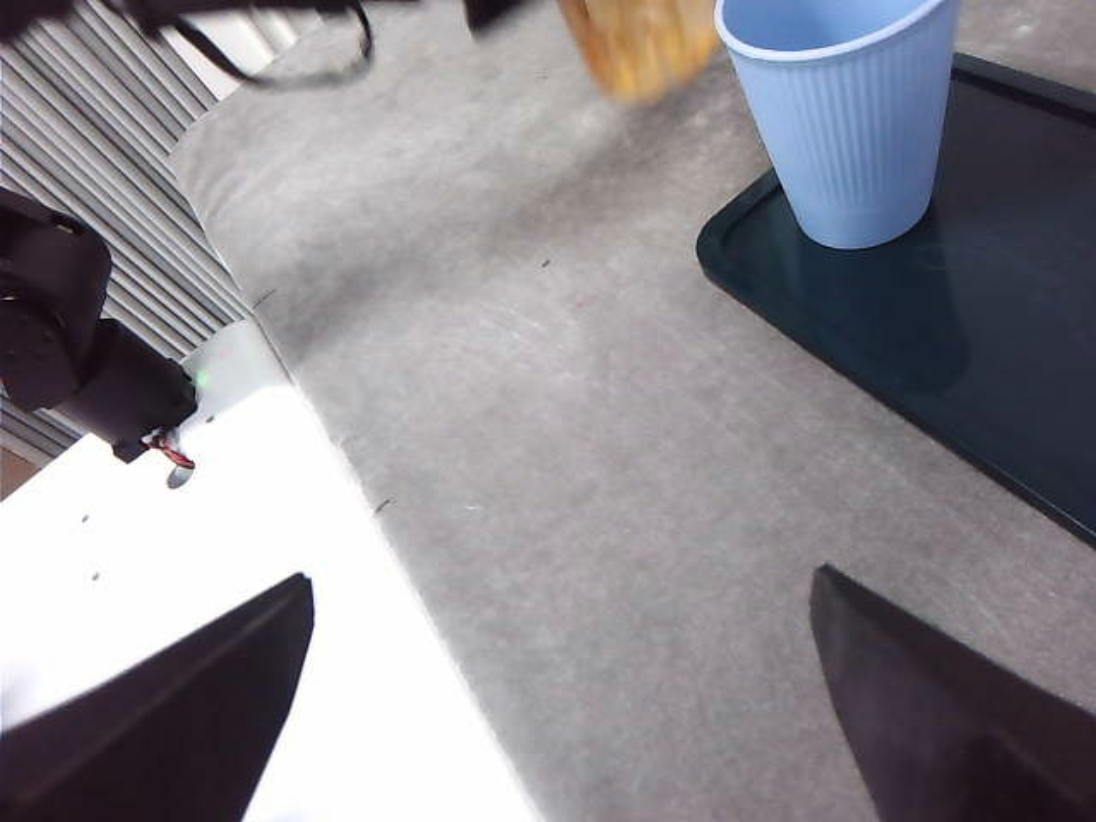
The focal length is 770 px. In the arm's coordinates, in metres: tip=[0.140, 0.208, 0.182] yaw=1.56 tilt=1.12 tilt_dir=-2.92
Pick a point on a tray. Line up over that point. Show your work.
Tray: pixel (961, 321)
Where the gripper would land: (789, 816)
Error right in the image ≈ 0.099 m
Error up in the image ≈ 0.163 m
Image right, in the arm's axes = (cos(yaw), sin(yaw)) = (cos(1.56), sin(1.56)) = (0.011, 1.000)
Image up, in the arm's axes = (-sin(yaw), cos(yaw)) = (-1.000, 0.011)
Move = error right × image right + error up × image up = 0.099 × (0.011, 1.000) + 0.163 × (-1.000, 0.011) = (-0.162, 0.101) m
Goal = tip + move = (0.140, 0.208) + (-0.162, 0.101) = (-0.022, 0.309) m
Distance to move = √((-0.162)² + 0.101²) = 0.191 m
Lined up before moving (within 0.02 m)? 0.191 ≥ 0.02, so no
